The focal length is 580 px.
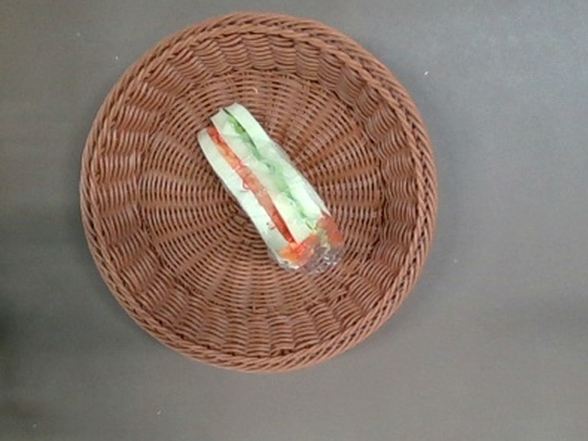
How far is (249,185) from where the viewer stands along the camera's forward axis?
0.438 metres

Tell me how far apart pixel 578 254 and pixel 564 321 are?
64mm

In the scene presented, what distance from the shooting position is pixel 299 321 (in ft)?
1.708

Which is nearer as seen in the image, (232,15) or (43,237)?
(232,15)

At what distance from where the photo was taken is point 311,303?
52.5cm

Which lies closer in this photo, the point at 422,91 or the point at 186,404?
the point at 422,91

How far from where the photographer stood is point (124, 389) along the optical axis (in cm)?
56.3

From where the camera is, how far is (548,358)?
0.545m

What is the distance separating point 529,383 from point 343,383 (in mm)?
179

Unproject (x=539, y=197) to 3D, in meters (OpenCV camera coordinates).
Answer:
(0.217, -0.019, 0.520)

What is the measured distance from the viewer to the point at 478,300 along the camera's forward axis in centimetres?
53.8

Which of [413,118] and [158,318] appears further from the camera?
[158,318]

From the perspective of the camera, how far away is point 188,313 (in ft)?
1.707

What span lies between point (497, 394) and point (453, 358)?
0.059 m

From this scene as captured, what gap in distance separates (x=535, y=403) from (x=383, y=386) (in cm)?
14.9

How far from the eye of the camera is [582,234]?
1.722ft

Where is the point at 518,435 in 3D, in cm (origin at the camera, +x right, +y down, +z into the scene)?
(22.3, 21.4, 55.9)

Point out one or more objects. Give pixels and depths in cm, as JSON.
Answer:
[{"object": "sandwich", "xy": [267, 186], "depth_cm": 43.0}, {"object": "basket", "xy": [154, 271], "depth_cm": 52.1}]
